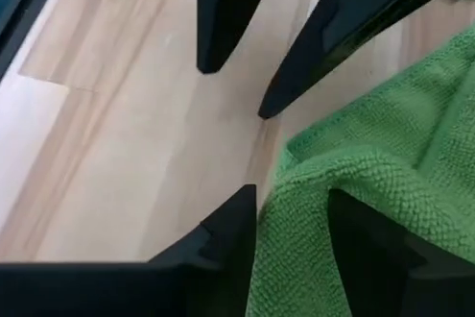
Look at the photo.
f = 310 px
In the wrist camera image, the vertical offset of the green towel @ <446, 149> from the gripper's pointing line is 0.8 centimeters up.
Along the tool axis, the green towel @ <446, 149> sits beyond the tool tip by 2.8 centimeters.
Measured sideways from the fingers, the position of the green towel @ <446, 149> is 6.8 centimeters right.
